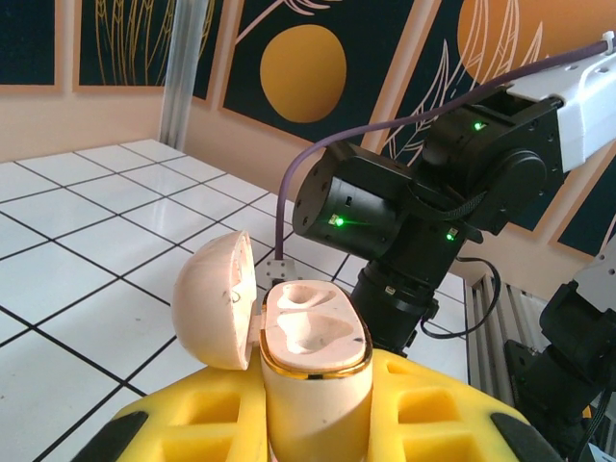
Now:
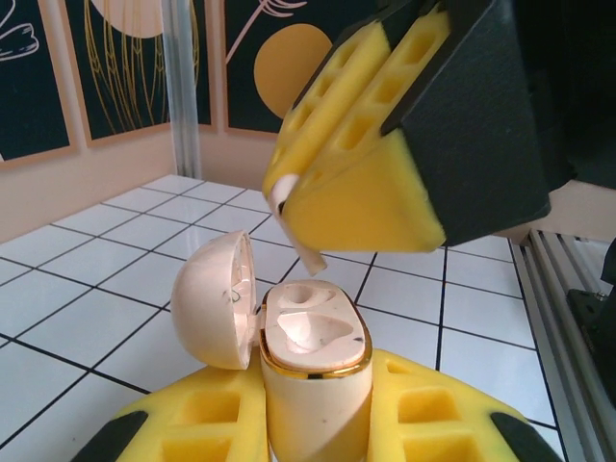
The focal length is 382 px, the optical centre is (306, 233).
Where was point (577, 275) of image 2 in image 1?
[516, 328]
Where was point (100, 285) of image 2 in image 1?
[58, 239]
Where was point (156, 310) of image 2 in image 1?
[113, 278]
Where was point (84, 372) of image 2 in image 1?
[25, 327]
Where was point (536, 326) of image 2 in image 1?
[472, 368]
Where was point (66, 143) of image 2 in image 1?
[51, 82]
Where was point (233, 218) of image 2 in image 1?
[208, 199]
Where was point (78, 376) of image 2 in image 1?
[18, 331]
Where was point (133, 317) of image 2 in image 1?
[88, 281]
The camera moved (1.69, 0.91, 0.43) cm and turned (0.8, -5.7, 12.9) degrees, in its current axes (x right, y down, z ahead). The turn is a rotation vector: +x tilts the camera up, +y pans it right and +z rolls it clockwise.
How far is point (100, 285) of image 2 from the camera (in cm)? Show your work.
Same point in image 1: (58, 239)
Lens distortion: small
With the camera's turn undone = (58, 239) rotated by (-0.8, 5.7, -12.9) degrees = (116, 292)
Disparity in x = 116 - 100 = 16 px
Pixels from centre = 116 - 306 = -190 px
Depth = (focal length × move right - pixels from centre × move ahead) / disparity = (382 × 1.69 - (-190) × 0.43) / 16 = (645.58 - (-81.7)) / 16 = 727.28 / 16 = 45.5 cm
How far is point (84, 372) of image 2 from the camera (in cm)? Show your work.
Same point in image 1: (25, 327)
Lens distortion: small
With the camera's turn undone = (25, 327) rotated by (-0.8, 5.7, -12.9) degrees = (105, 380)
Disparity in x = 105 - 84 = 21 px
Pixels from centre = 105 - 306 = -201 px
Depth = (focal length × move right - pixels from centre × move ahead) / disparity = (382 × 1.69 - (-201) × 0.43) / 21 = (645.58 - (-86.43)) / 21 = 732.01 / 21 = 34.9 cm
